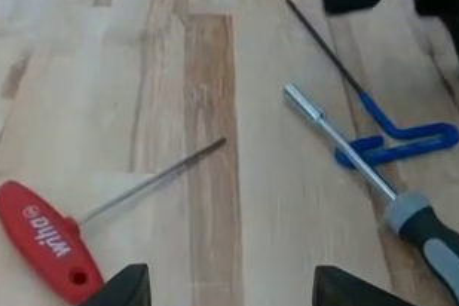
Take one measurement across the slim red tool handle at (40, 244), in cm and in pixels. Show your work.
Physical span ~ 2.6 cm
Edge pixels: (24, 258), (71, 220)
Span in the image = sqrt((71 - 24)**2 + (258 - 220)**2) = 60 px
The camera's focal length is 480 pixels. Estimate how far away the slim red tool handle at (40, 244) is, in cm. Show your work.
Distance = focal length * physical span / span in the image = 480 * 2.6 / 60 = 20.8 cm
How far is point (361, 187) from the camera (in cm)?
25.1
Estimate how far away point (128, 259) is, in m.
0.221
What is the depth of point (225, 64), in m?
0.313
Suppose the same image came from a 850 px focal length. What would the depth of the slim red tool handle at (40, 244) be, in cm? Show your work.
Distance = focal length * physical span / span in the image = 850 * 2.6 / 60 = 36.8 cm
